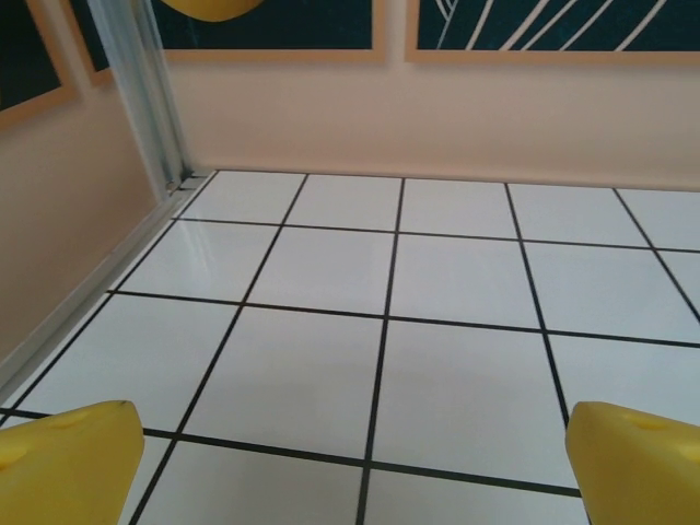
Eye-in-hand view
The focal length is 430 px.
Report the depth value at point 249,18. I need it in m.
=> about 0.409 m
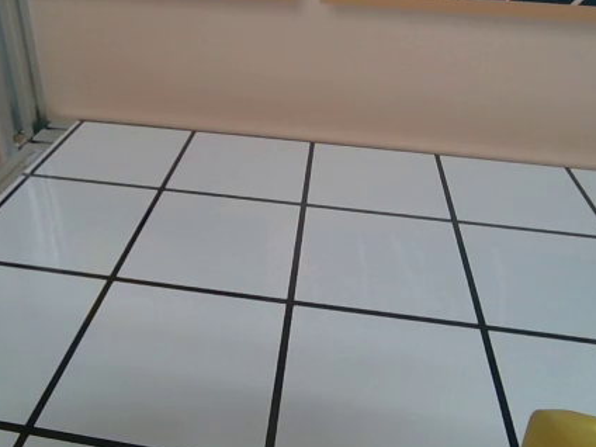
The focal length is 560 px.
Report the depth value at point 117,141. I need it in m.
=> about 0.440 m
